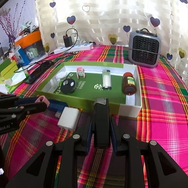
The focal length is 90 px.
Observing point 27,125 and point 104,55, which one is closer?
point 27,125

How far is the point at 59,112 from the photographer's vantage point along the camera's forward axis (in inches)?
6.79

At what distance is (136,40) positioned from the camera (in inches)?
9.03

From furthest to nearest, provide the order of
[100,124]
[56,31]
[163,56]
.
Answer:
1. [56,31]
2. [163,56]
3. [100,124]

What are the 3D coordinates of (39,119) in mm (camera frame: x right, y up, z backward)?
(-126, -58, -173)

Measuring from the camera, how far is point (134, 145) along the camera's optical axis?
0.194 feet

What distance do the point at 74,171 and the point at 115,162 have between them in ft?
0.300

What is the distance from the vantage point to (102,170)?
0.096 meters

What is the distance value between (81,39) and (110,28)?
0.206 meters

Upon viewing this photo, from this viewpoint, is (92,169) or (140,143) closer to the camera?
(140,143)

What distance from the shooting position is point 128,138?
0.227 ft

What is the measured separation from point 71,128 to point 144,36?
0.320 m

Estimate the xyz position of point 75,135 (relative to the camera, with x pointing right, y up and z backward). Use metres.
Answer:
(-0.018, -0.040, -0.078)

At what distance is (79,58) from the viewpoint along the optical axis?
0.362 metres

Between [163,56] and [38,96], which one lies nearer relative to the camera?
[38,96]

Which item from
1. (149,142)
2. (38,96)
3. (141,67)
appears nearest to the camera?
(149,142)

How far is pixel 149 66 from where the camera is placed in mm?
268

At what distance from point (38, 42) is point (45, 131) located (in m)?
0.591

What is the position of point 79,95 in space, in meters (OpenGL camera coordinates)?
(-0.034, -0.003, -0.209)

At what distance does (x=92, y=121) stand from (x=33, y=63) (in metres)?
0.588

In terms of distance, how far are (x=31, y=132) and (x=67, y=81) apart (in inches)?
6.03

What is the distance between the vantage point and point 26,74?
12.64 inches

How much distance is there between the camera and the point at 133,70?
9.22 inches
